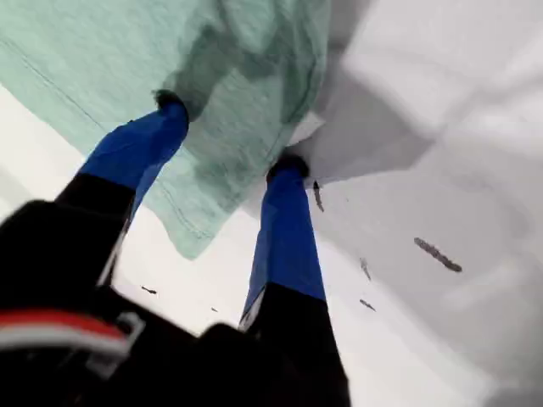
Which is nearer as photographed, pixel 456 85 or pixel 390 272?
pixel 456 85

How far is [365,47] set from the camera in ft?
0.399

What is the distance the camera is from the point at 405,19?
0.113 metres

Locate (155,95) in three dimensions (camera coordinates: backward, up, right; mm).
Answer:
(-169, 44, -46)

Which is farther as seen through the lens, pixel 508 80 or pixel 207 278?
pixel 207 278

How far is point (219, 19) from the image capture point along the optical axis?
0.135 m

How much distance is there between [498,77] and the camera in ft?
0.360

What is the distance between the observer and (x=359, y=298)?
184 millimetres

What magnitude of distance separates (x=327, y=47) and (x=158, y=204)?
0.129 m

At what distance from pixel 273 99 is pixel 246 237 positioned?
0.264 feet

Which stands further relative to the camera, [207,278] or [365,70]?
[207,278]

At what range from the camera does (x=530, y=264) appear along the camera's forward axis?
13.6 cm

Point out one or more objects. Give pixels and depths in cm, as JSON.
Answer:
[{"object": "cloth", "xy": [103, 51], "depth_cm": 16.9}]

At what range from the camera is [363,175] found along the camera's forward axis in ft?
0.482

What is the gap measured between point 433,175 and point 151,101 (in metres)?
0.114

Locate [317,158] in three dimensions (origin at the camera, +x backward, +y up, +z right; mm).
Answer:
(-153, 17, 18)

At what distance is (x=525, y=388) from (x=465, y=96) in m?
0.125

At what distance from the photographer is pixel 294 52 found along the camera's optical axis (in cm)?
13.1
